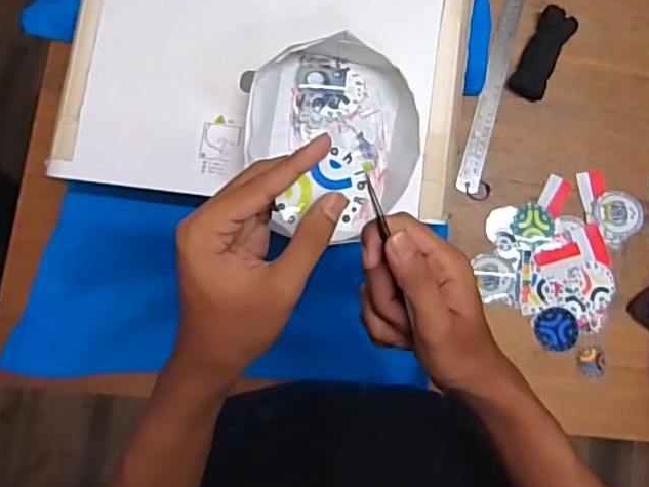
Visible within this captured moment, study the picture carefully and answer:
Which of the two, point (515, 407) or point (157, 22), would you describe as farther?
point (157, 22)

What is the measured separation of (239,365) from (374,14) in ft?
1.31

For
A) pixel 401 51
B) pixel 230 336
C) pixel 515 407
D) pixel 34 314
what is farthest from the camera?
pixel 34 314

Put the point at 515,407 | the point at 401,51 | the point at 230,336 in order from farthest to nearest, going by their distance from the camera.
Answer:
the point at 401,51, the point at 515,407, the point at 230,336

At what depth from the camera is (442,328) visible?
359 millimetres

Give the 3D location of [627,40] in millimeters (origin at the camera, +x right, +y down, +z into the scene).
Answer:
(425, -282, 752)

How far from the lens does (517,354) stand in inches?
29.24

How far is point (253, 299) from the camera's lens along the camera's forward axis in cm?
34.1

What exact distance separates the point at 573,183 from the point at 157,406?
23.72 inches

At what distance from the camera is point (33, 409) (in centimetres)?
153.8

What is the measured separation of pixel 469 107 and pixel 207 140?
35.7 cm

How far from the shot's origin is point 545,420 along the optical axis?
1.300 feet

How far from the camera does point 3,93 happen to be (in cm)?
161.0

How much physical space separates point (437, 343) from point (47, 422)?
142.4cm

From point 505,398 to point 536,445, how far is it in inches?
1.54

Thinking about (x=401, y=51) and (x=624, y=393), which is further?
(x=624, y=393)

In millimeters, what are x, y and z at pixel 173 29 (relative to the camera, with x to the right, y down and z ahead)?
(-153, -222, 589)

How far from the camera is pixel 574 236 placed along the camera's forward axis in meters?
0.74

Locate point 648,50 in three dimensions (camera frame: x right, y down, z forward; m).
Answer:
(0.454, -0.268, 0.751)

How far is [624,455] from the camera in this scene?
4.842 feet

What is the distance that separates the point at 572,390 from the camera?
0.74 metres

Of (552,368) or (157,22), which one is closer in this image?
(157,22)

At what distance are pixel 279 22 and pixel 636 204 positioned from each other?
1.682 feet
